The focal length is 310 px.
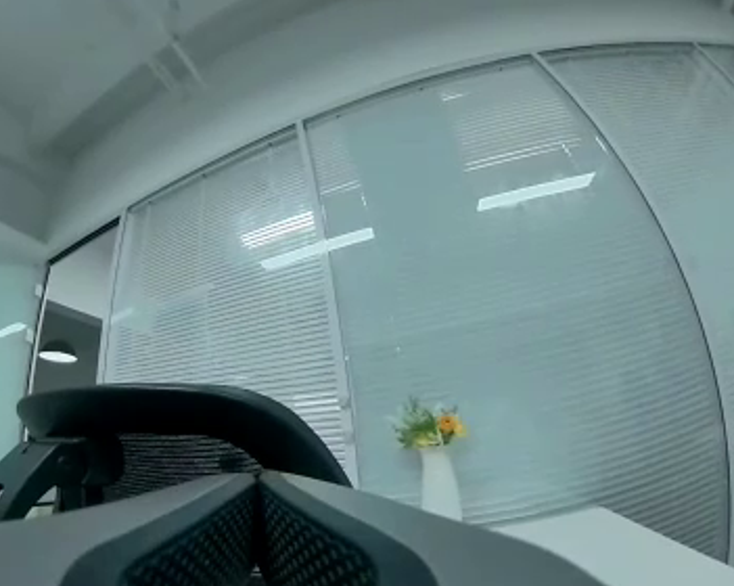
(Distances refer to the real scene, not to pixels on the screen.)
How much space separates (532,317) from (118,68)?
8.679 feet

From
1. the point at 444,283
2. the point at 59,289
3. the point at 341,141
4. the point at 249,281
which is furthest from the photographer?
the point at 59,289

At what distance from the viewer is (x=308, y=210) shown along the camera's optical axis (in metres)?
1.16

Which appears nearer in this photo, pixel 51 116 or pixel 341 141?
pixel 341 141

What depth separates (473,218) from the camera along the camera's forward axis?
3.340ft

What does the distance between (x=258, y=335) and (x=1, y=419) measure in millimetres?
1799

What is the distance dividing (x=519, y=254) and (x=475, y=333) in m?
0.27

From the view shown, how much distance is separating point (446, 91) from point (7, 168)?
2.94 metres

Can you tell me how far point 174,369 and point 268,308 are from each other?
1.495 feet

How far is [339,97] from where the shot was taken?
1347 mm

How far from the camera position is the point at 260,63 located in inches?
63.80

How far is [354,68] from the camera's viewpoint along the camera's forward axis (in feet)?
4.62

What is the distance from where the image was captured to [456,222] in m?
1.02

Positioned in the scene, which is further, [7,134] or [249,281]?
[7,134]

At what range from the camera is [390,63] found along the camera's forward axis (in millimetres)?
1369

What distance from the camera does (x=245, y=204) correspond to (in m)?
1.24

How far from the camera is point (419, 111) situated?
122.3 cm

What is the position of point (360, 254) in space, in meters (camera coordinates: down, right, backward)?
(-0.125, -0.018, -1.045)

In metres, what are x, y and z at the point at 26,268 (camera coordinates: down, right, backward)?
(-0.240, -2.243, -1.332)

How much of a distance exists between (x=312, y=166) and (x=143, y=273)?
927mm

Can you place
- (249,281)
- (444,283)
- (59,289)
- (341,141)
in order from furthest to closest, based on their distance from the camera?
(59,289), (341,141), (249,281), (444,283)

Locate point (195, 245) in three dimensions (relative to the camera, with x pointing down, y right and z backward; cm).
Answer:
(-22.0, -72.1, -122.0)

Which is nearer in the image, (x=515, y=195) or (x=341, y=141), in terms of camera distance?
(x=515, y=195)
